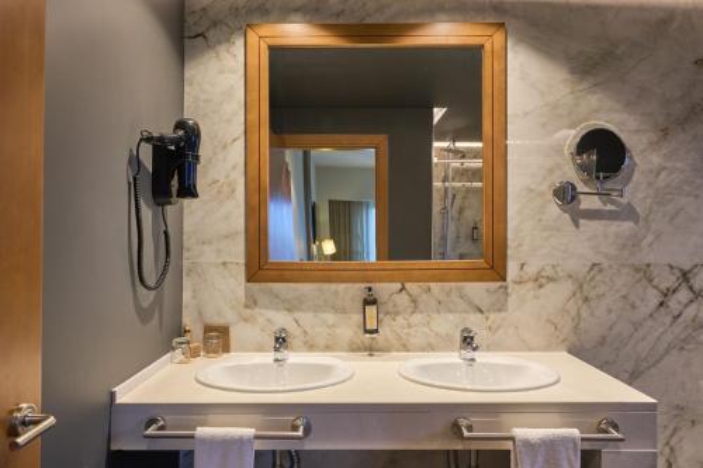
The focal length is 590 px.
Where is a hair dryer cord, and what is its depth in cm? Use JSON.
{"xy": [141, 231], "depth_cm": 180.6}
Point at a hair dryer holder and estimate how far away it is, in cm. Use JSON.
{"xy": [168, 173], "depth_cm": 195.3}
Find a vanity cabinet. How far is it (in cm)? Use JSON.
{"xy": [394, 412], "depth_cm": 169.0}
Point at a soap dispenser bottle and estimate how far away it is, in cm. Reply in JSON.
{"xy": [370, 312], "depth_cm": 217.4}
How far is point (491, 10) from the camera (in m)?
2.233
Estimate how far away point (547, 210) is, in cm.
221.8
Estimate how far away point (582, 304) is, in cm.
221.8
